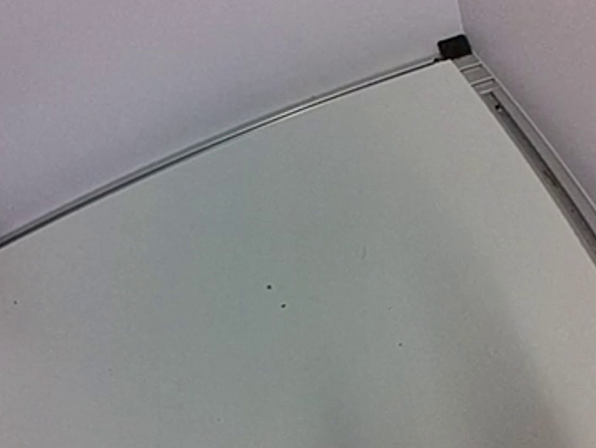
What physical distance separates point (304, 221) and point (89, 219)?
239mm

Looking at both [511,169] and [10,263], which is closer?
[511,169]

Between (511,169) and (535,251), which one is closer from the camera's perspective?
(535,251)

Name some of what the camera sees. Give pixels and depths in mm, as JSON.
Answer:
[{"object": "metal rail", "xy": [206, 141], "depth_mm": 599}]

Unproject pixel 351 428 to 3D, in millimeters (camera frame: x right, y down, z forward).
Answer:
(30, 116, 311)

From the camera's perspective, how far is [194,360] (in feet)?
1.26

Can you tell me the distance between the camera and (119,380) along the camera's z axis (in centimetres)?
39.5

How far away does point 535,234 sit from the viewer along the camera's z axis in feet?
1.17

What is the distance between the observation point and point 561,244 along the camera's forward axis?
34.3 cm

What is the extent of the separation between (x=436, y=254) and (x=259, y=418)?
0.16 metres

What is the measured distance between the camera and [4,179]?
0.59 metres

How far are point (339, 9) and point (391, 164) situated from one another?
18.3 cm

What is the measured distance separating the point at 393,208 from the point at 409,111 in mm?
116

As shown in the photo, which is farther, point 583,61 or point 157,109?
point 157,109

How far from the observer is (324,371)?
1.126 ft

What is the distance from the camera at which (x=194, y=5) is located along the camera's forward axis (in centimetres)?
50.7

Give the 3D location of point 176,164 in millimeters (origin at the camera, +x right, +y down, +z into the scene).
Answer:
(-120, -60, 560)

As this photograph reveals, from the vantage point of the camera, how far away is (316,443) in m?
0.31
